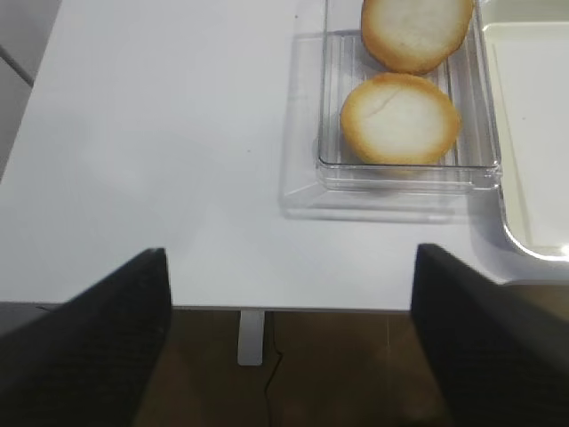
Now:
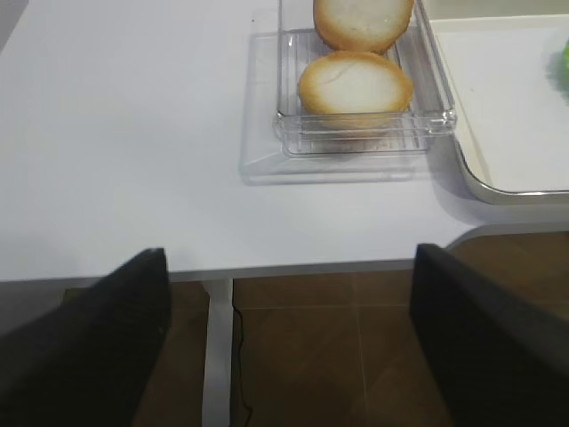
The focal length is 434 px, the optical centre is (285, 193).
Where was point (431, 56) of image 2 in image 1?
[484, 85]
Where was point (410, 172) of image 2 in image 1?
[448, 214]
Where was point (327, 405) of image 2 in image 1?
[351, 347]
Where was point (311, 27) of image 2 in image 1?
[358, 30]
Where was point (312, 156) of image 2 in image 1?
[350, 189]
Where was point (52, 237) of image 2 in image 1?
[106, 263]
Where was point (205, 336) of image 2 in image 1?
hidden
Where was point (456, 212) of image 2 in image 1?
[490, 263]
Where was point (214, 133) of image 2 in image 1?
[254, 157]
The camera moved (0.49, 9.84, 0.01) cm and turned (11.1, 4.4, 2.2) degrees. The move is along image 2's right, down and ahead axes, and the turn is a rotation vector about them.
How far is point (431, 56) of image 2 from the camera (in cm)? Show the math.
Same point in image 1: (484, 85)
Lens distortion: small
Corrected for the turn = (484, 85) rotated by (-11.1, -4.4, -2.2) degrees = (437, 167)
Disparity in y = 167 - 56 = 111 px
Pixels from centre = 167 - 193 = -26 px
Depth = (focal length * move down - pixels from centre * move ahead) / disparity = (434 * 9.84 - (-26) * 0.01) / 111 = (4270.56 - (-0.26)) / 111 = 4270.82 / 111 = 38.5 cm
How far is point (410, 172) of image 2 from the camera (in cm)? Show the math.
Same point in image 1: (448, 214)
Lens distortion: small
Corrected for the turn = (448, 214) rotated by (-11.1, -4.4, -2.2) degrees = (417, 293)
Disparity in y = 293 - 172 = 121 px
Pixels from centre = 293 - 193 = 100 px
Depth = (focal length * move down - pixels from centre * move ahead) / disparity = (434 * 9.84 - 100 * 0.01) / 121 = (4270.56 - 1) / 121 = 4269.56 / 121 = 35.3 cm
